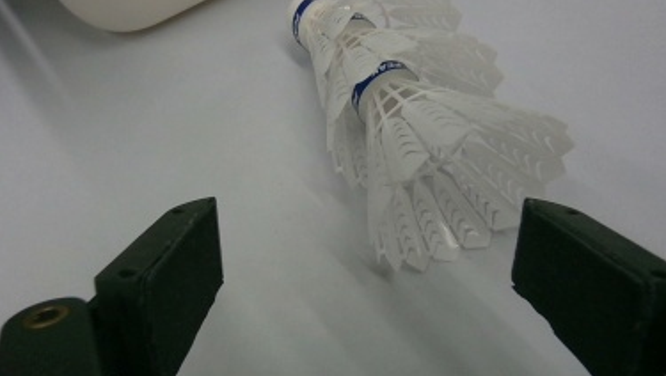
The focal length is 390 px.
Operator: Determine whether point (663, 187) is located at a distance greater than 40 cm from the camera.
Robot: No.
Operator: Tell me how far into the scene point (39, 206) sits, measured from the camera. [centimeters]
Robot: 15.5 cm.
Operator: How far does the camera sit from point (306, 121)? [centimeters]
Robot: 17.3 cm.
Operator: What's the range from the camera to point (102, 45)? [centimeters]
Robot: 20.5 cm.
Operator: am i right that point (116, 195) is further from camera than point (604, 227)
Robot: Yes.
Operator: I want to know how far point (238, 153) is from the camera. [centimeters]
Robot: 16.5 cm.
